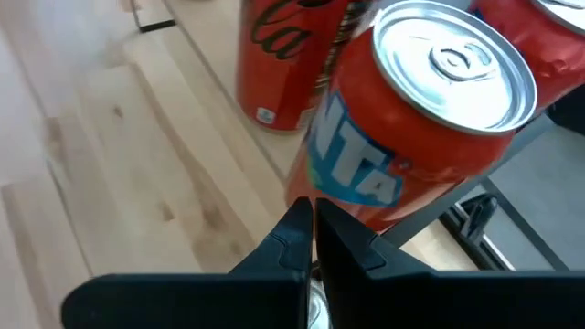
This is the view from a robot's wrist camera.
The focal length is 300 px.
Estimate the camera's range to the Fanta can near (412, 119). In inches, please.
3.4 in
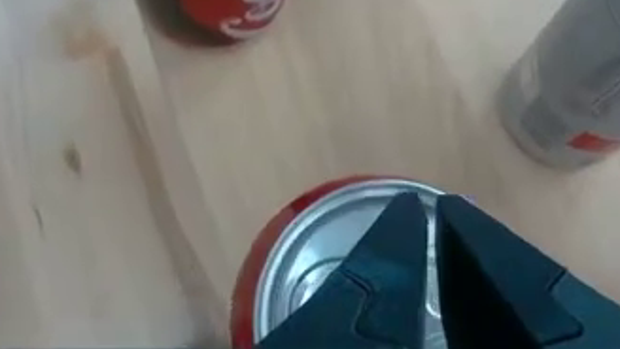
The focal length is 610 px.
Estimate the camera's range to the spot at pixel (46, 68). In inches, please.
16.7 in
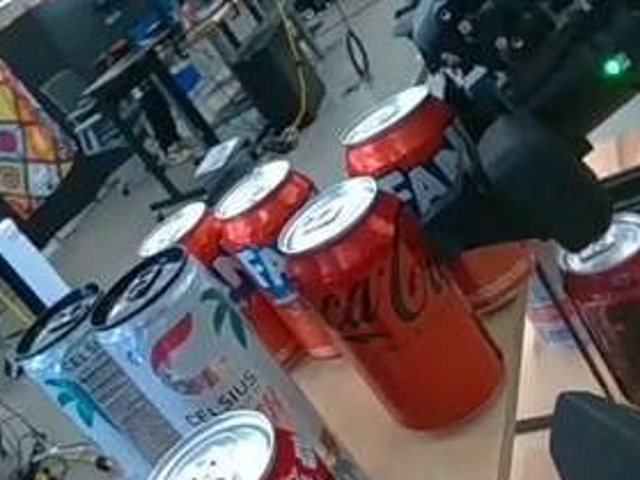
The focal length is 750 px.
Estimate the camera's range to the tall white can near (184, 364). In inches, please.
11.9 in
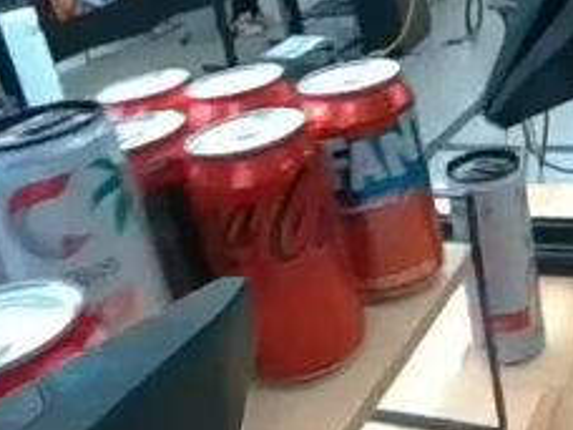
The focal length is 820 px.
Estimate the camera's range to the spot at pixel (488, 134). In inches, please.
127.2 in
